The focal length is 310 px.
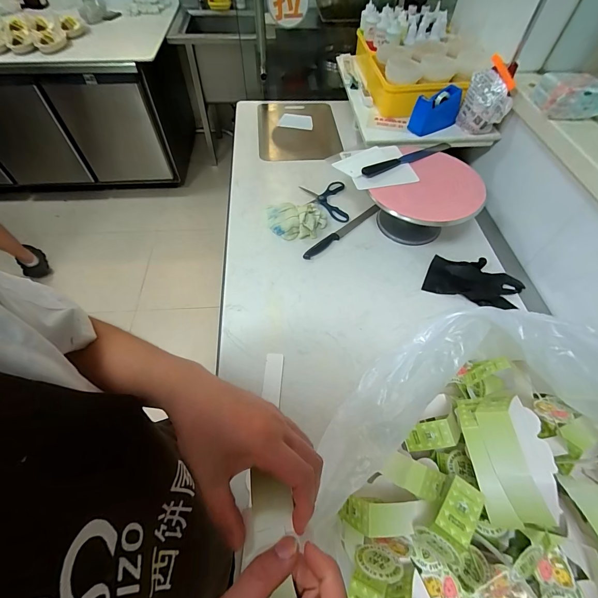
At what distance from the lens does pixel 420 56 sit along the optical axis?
0.901 metres

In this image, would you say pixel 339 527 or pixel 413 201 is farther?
pixel 413 201

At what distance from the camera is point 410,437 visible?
42.6cm

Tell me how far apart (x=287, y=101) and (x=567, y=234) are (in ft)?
3.606

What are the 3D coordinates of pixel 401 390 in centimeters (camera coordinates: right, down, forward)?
(13.4, 12.0, 40.6)

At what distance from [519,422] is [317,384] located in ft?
1.112

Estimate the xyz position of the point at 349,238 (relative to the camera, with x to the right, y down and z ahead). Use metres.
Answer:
(0.140, -0.167, 0.856)

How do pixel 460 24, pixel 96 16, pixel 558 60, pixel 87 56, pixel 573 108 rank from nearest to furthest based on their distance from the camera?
pixel 573 108, pixel 558 60, pixel 460 24, pixel 87 56, pixel 96 16

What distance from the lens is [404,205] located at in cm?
74.5

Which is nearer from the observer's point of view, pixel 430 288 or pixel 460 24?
pixel 430 288

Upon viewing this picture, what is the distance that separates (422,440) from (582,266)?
2.267 ft

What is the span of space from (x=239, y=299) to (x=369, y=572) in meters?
0.530

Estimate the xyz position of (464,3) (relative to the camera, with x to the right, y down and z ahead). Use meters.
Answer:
(0.537, -0.957, 1.010)

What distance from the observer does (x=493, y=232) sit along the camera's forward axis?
96.0cm

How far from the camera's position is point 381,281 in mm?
783

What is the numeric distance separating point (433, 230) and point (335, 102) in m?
0.864

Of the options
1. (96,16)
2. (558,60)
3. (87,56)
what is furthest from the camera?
(96,16)

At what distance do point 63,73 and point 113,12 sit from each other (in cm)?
73.8

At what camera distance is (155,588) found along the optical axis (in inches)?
10.80

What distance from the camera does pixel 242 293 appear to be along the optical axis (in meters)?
0.737

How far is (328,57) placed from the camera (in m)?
2.136

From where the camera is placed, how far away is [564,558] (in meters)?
0.430

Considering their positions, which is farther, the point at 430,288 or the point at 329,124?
the point at 329,124
